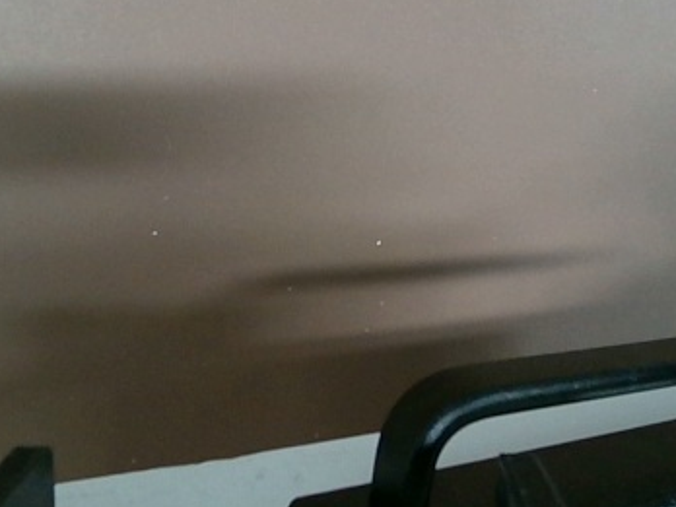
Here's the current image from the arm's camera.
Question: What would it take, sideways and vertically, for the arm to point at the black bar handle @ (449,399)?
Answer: Right: 1.4 inches, up: 0.7 inches.

